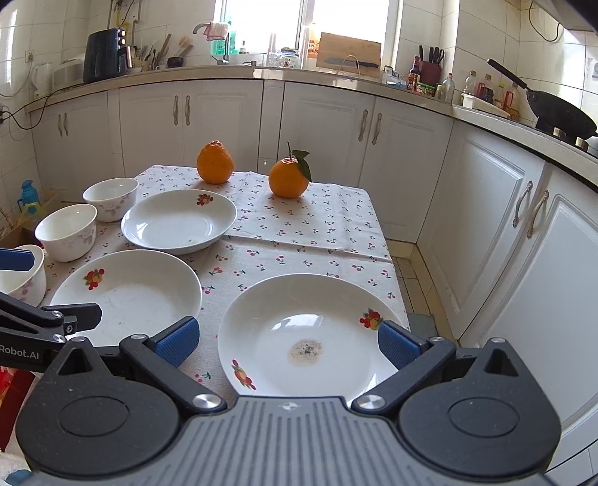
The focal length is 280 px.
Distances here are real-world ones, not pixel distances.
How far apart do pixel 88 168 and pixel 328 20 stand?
5.449 feet

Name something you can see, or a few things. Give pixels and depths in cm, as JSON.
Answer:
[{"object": "brown stain", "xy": [306, 352], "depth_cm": 25.9}]

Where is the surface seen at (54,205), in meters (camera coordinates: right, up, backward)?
(-1.503, 0.325, -1.281)

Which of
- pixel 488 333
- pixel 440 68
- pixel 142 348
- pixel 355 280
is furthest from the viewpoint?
pixel 440 68

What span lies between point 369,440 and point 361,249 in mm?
407

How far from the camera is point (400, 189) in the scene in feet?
3.930

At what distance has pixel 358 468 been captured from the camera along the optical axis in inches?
1.47

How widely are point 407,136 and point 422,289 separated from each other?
0.706m

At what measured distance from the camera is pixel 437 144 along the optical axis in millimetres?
1045

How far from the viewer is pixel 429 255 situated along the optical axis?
1.184m

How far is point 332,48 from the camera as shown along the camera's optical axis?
1205mm

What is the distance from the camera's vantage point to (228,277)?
343 mm

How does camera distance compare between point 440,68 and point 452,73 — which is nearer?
point 452,73

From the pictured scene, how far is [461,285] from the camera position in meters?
0.875

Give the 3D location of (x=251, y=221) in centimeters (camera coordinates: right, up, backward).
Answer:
(-6.4, 6.0, -46.7)

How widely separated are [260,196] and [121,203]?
0.274 metres

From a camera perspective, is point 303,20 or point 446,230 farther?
point 303,20

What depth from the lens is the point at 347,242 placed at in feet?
1.441
